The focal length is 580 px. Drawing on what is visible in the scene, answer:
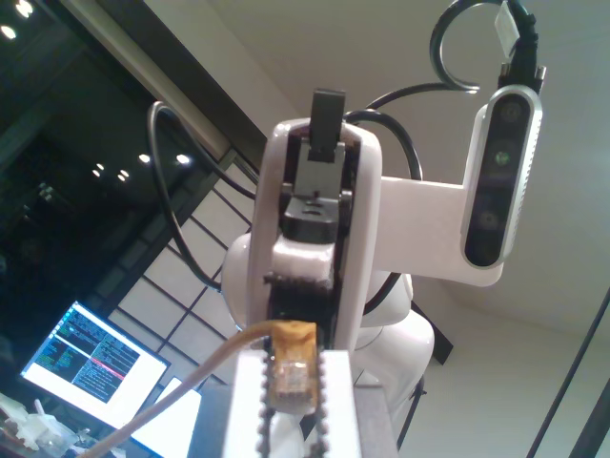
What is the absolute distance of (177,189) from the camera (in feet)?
10.024

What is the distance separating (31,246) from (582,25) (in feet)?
7.982

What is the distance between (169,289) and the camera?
280.7 cm

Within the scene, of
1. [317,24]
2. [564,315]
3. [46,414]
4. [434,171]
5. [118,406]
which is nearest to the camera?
[46,414]

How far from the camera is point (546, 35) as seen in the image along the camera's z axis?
2.022 meters

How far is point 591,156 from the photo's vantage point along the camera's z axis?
2.348 meters

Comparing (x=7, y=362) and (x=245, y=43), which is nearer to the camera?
(x=7, y=362)

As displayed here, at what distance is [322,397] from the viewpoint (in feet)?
0.377

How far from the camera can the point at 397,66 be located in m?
2.556

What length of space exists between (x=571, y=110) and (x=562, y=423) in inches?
68.76

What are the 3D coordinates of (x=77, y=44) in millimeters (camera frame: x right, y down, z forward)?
(-1098, -907, 2819)

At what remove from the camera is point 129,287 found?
281.6 centimetres

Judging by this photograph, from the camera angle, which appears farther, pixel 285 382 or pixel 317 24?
pixel 317 24

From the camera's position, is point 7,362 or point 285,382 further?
point 7,362

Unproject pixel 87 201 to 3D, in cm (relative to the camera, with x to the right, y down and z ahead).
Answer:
(-107.5, -15.5, 287.2)

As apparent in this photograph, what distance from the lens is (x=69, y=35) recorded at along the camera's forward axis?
2795mm

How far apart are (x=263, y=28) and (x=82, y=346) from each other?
169.1 centimetres

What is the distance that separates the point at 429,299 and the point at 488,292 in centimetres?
37.9

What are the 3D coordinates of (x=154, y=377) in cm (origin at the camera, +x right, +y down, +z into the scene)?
(-61.4, 58.4, 237.4)

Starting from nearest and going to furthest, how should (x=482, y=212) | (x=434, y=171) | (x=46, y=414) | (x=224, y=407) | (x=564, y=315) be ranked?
(x=224, y=407) → (x=482, y=212) → (x=46, y=414) → (x=434, y=171) → (x=564, y=315)

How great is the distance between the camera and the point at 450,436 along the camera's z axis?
11.161ft

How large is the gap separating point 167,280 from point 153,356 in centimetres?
49.7

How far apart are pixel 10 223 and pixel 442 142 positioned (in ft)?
6.677
